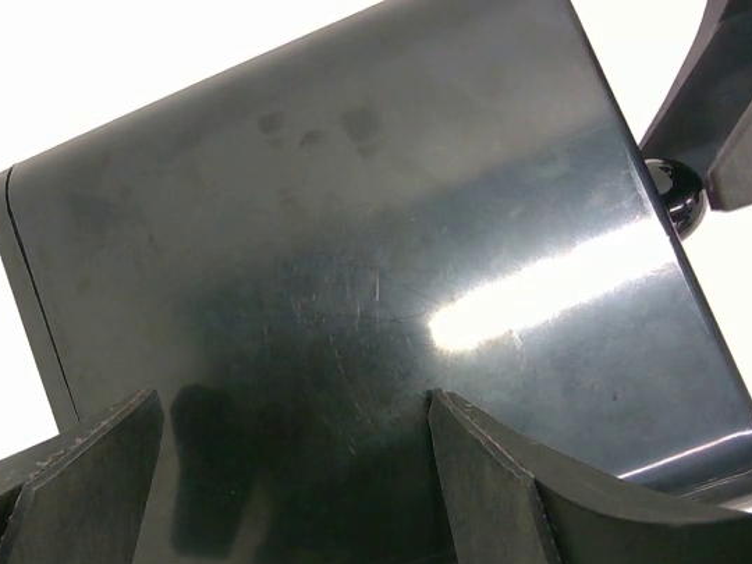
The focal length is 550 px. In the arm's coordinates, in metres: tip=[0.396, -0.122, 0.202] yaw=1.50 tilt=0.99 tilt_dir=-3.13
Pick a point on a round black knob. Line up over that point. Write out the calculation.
Round black knob: pixel (683, 194)
Spot straight below the gripper: (298, 402)
Gap right in the picture: about 0.120 m
Gap up in the picture: about 0.064 m
Picture right, in the arm's axes = (cos(yaw), sin(yaw)) = (cos(1.50), sin(1.50)) = (0.071, 0.997)
Picture up, in the arm's axes = (-sin(yaw), cos(yaw)) = (-0.997, 0.071)
Move = gap right * picture right + gap up * picture up = 0.120 * (0.071, 0.997) + 0.064 * (-0.997, 0.071) = (-0.055, 0.124) m
New position = tip + move = (0.396, -0.122) + (-0.055, 0.124) = (0.341, 0.002) m
Length of the move = sqrt((-0.055)^2 + 0.124^2) = 0.136 m
Lined up before the move (within 0.02 m)? 0.136 >= 0.02, so no
